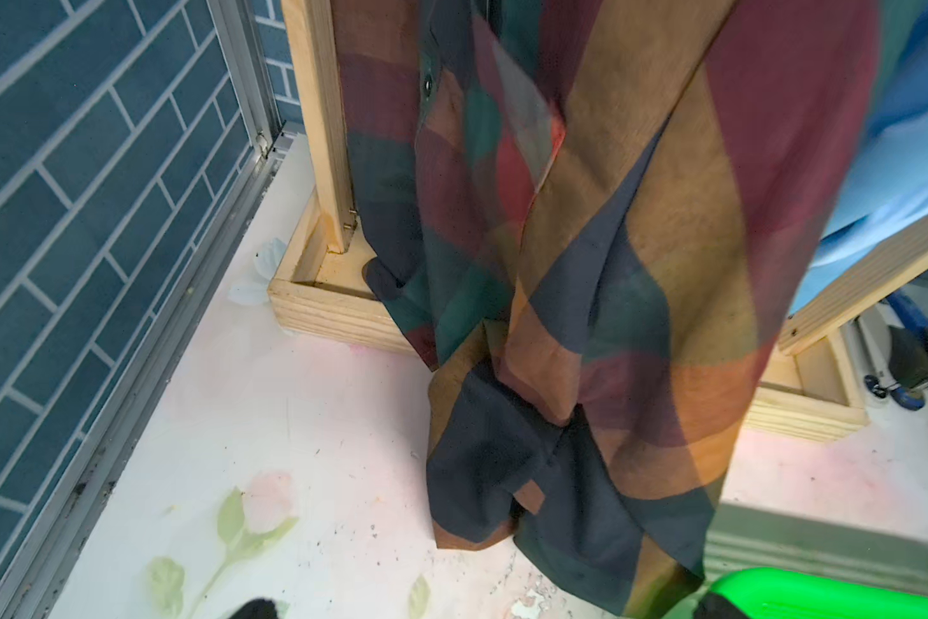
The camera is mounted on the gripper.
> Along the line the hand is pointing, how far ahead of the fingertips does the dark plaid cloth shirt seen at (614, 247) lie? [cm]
~9.9 centimeters
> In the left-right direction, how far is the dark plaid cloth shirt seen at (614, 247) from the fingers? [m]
right by 0.049 meters
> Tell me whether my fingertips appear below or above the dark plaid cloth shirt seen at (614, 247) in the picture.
below
